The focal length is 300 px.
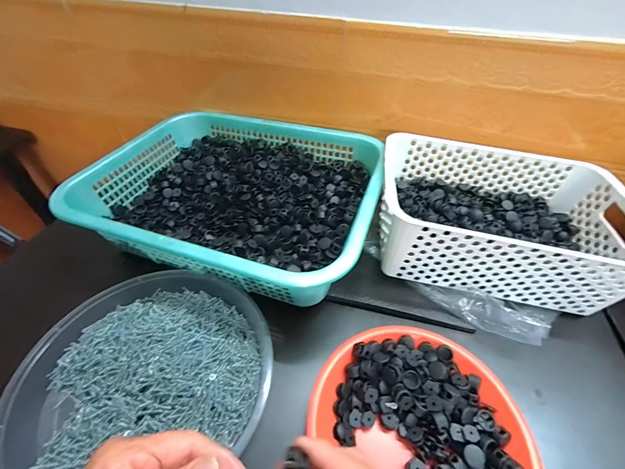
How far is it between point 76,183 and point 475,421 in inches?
21.05

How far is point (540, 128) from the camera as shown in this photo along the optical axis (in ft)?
1.415

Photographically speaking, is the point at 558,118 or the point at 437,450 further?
the point at 558,118

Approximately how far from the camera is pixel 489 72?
0.400m

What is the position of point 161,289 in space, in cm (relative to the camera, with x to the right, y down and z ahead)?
(-19.0, 6.9, 37.4)

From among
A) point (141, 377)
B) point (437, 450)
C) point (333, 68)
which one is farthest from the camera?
point (333, 68)

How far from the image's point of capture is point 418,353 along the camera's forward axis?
0.315 m

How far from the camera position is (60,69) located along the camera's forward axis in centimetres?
87.8

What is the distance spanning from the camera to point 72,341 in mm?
323

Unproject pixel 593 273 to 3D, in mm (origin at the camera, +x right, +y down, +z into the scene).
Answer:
(296, 41, 313)

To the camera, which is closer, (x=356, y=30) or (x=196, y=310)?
(x=196, y=310)

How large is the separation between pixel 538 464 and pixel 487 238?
199mm

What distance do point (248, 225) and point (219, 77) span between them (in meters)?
0.351

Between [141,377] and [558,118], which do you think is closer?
[141,377]

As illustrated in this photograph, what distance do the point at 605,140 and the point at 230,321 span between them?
563 mm

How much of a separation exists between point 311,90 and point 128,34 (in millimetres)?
941

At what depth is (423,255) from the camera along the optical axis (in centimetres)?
34.6

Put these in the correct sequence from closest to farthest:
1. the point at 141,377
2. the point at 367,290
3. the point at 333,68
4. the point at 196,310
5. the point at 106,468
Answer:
the point at 106,468, the point at 141,377, the point at 196,310, the point at 367,290, the point at 333,68

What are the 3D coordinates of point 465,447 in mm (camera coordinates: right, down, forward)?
(133, 186, 259)

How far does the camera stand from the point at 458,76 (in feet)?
1.353

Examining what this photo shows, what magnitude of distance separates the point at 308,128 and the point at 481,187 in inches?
11.47

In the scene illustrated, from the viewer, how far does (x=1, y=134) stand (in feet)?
2.248

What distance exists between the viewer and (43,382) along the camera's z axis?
29.9 cm
